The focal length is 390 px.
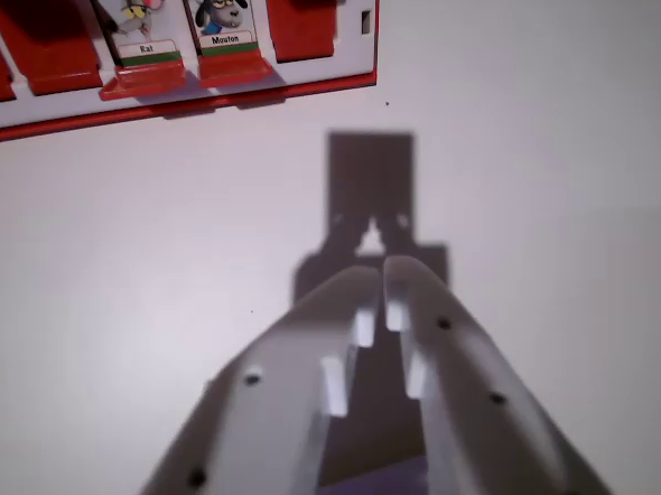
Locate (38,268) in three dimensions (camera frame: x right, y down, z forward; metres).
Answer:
(-0.121, 0.008, 0.165)

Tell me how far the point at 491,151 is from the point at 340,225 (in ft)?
0.29

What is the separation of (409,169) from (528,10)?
11.2cm

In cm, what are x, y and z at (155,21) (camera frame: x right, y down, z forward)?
(-6.9, -8.9, 15.0)

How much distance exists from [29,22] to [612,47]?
0.904 ft

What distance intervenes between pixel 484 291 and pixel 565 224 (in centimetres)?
5.8

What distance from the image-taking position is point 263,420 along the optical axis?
56mm

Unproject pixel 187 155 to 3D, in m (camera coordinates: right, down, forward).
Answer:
(-0.065, -0.042, 0.175)

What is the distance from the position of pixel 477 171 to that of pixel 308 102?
3.62 inches

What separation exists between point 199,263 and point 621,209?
0.22 m

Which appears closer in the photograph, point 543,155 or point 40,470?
point 40,470

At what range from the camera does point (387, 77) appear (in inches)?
7.49

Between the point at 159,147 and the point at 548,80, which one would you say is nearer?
the point at 159,147

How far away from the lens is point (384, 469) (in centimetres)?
18.1

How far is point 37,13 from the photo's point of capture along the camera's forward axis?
5.22 inches

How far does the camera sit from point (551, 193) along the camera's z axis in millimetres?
200

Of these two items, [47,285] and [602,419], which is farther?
[602,419]

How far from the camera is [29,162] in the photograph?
0.544ft

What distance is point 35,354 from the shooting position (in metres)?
0.16

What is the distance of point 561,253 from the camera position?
0.20m

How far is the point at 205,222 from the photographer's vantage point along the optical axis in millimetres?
175
